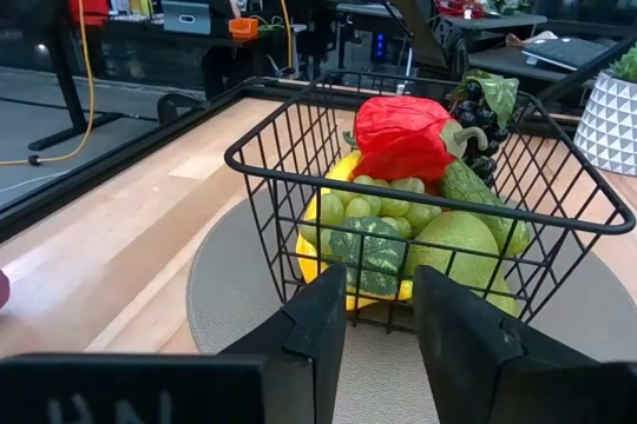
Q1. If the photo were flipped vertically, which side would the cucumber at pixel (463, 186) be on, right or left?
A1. right

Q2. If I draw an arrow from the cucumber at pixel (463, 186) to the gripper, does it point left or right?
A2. left

